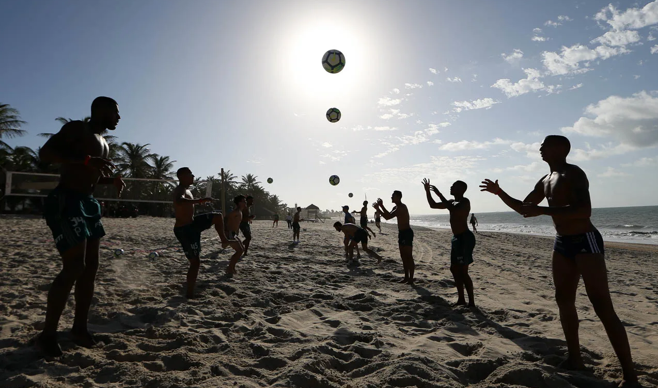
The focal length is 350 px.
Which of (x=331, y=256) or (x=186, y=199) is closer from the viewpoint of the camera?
(x=186, y=199)

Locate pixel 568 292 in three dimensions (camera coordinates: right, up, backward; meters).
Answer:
(1.69, -0.70, -2.52)

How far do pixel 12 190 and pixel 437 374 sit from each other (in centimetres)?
3095

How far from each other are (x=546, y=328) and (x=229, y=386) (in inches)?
117

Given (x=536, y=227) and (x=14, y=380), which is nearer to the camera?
(x=14, y=380)

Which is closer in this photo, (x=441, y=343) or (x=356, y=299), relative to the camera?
(x=441, y=343)

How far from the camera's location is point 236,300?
4.15 meters

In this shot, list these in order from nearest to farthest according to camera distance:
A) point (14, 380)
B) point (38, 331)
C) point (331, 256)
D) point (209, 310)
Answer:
1. point (14, 380)
2. point (38, 331)
3. point (209, 310)
4. point (331, 256)

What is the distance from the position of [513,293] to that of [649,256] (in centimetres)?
1314

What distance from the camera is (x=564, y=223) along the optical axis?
8.25 feet

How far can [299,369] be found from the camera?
232cm

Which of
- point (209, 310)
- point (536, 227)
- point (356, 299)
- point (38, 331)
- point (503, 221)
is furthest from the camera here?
point (503, 221)

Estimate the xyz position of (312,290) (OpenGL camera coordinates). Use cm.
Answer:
(-23, -133, -489)

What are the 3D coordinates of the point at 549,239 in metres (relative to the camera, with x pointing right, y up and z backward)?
(13.43, -2.80, -21.69)

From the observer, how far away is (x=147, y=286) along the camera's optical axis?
4.58m

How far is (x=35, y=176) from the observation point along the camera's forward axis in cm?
2224

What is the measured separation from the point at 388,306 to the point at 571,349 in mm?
1931

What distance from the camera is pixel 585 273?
7.69 feet

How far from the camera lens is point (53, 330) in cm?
238

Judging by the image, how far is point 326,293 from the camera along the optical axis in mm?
4682

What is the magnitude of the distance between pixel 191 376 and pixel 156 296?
7.38ft

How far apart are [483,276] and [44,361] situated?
266 inches

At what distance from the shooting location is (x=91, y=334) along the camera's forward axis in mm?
2729
